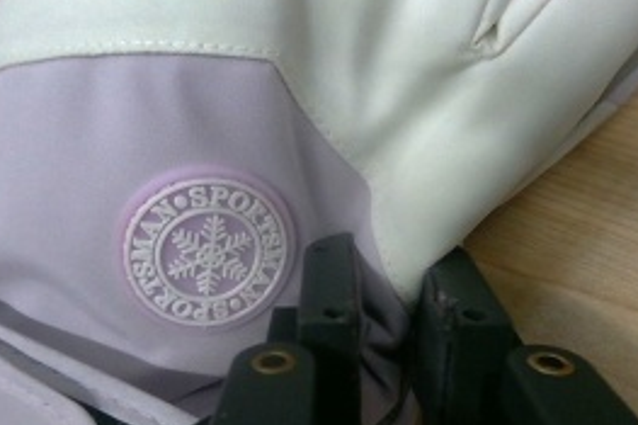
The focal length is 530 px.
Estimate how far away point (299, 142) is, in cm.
8.9
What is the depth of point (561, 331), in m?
0.114
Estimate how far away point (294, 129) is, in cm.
8.8
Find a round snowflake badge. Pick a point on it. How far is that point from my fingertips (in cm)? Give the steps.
Where the fingertips would meet: pixel (370, 287), depth: about 11.2 cm
Round snowflake badge: pixel (207, 241), depth: about 9.0 cm
Forward = object depth - fingertip depth = 9.0 - 11.2 = -2.2 cm
Right of the fingertips: about -3.0 cm
Down from the fingertips: about -0.9 cm
Total distance = sqrt(forward^2 + right^2 + down^2) = sqrt((-2.2)^2 + (-3.0)^2 + (-0.9)^2) = 3.8 cm
